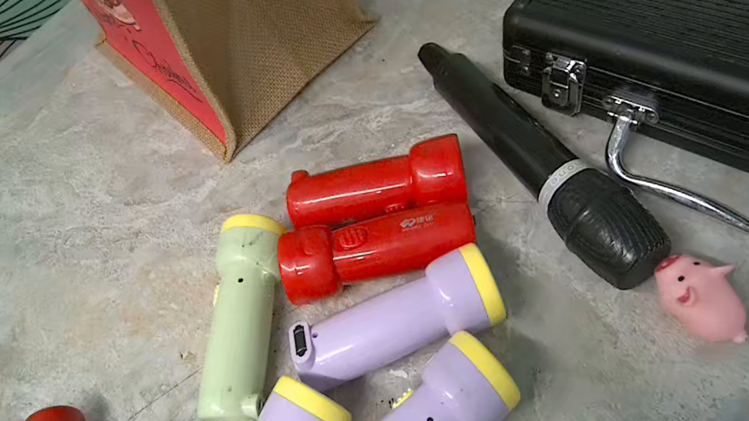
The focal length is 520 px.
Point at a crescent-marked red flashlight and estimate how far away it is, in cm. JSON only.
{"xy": [392, 243], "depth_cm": 32.6}
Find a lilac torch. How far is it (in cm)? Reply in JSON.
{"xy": [465, 396], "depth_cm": 26.0}
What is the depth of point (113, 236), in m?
0.419
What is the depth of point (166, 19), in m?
0.341
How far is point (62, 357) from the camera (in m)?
0.373
